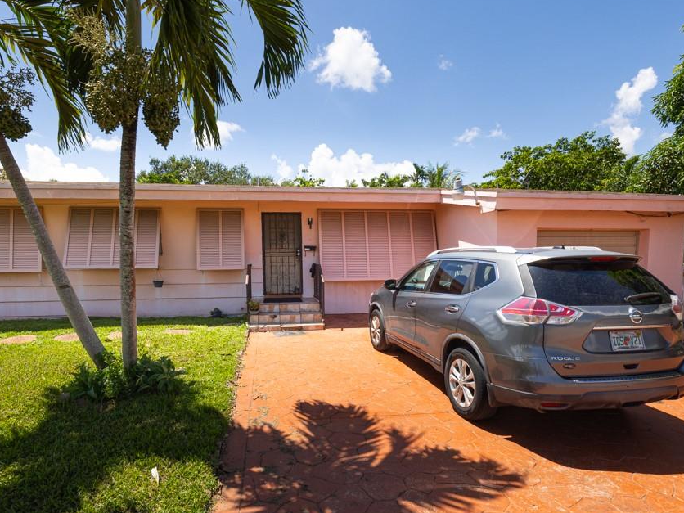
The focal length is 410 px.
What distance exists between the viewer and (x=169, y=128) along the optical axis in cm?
427

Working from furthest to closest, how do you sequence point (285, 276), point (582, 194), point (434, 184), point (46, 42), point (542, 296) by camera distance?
point (434, 184)
point (285, 276)
point (582, 194)
point (46, 42)
point (542, 296)

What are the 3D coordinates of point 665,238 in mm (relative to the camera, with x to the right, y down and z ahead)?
(7132, -257, 9702)

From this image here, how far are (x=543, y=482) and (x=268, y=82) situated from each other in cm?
510

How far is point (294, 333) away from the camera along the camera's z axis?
8.21 meters

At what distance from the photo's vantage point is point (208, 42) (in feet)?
13.7

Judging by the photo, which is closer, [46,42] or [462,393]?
[462,393]

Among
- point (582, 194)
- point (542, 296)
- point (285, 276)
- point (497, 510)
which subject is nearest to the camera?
point (497, 510)

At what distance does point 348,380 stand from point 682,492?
11.1 feet

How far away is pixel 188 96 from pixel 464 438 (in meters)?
4.67

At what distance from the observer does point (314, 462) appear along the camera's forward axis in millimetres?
3286

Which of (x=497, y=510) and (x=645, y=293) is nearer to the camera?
(x=497, y=510)

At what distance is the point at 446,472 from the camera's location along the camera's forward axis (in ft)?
10.4

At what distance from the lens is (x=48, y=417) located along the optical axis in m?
3.86

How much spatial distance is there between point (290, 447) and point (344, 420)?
2.59ft

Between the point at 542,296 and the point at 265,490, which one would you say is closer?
the point at 265,490

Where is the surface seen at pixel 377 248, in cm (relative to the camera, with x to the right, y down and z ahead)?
(83, -8, 1062)

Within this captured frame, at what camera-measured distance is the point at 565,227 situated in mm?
9342

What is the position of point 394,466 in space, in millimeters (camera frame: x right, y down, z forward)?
(422, 1777, 3235)

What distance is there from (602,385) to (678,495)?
0.88 metres

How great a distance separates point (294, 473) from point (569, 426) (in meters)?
2.87

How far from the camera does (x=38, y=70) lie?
530cm

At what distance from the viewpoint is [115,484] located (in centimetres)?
273
